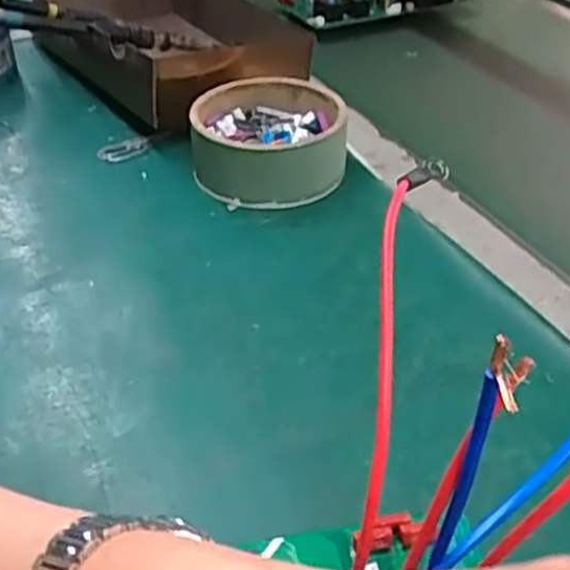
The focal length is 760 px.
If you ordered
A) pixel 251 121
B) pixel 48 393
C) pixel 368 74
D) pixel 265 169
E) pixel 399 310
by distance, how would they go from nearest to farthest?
pixel 48 393
pixel 399 310
pixel 265 169
pixel 251 121
pixel 368 74

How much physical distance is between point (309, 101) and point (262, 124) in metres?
0.050

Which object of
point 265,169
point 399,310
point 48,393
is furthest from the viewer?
point 265,169

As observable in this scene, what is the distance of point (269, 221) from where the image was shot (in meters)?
0.563

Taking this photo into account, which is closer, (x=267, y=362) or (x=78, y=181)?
(x=267, y=362)

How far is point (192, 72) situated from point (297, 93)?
0.334 feet

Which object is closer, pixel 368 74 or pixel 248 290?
pixel 248 290

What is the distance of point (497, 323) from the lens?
0.463 meters

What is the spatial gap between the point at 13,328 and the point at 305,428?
0.195 meters

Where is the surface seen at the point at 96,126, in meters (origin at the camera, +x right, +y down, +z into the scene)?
(-0.172, -0.145, 0.683)

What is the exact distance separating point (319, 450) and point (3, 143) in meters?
0.424

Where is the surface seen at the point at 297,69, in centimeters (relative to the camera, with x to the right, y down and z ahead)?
(1.1, -19.5, 67.7)

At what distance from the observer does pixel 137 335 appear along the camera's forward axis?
463mm

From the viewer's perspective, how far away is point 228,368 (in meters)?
0.439

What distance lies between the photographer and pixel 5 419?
0.409 m

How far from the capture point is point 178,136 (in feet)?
2.168

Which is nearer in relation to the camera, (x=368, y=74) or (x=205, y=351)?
(x=205, y=351)

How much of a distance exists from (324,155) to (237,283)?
129mm

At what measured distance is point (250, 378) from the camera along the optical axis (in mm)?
432

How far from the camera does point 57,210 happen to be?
56.2cm

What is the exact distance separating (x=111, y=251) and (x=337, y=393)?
20.2 centimetres

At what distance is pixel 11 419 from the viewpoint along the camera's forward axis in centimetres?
40.9

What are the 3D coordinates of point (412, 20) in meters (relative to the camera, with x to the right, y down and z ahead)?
(0.147, -0.306, 0.864)
